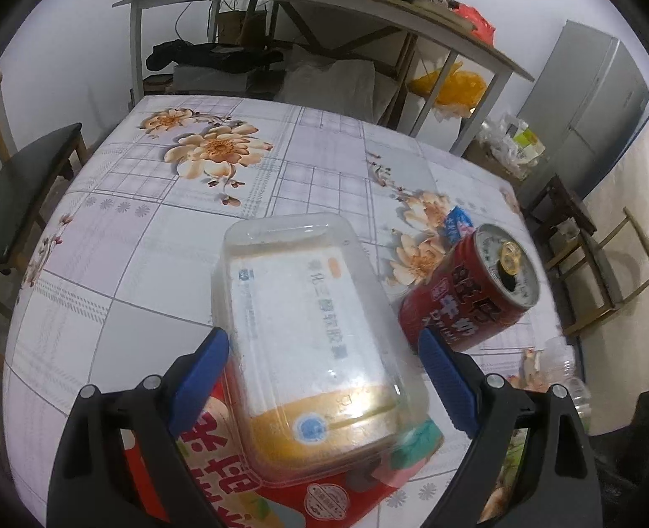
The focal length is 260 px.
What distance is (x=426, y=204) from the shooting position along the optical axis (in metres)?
0.287

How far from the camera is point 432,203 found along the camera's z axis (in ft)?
0.958

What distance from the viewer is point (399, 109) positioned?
4.036 ft

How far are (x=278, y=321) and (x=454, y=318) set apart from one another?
10.0 cm

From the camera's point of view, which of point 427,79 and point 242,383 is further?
point 427,79

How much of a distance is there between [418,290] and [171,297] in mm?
174

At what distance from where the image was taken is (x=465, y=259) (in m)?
0.127

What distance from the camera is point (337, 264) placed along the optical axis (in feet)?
0.464

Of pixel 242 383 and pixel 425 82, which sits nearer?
pixel 242 383

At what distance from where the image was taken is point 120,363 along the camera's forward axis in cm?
11.9

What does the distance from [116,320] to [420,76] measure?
1979mm

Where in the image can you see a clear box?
[311,330]

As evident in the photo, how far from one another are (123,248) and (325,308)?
0.173m

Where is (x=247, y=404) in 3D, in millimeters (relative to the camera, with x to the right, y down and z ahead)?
(-32, 59, 92)

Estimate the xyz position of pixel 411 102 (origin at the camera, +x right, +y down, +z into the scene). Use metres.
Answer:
(0.505, -0.933, 1.212)

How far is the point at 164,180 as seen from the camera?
0.699 feet

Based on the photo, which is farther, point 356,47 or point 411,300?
point 356,47

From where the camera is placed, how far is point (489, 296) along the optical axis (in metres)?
0.114
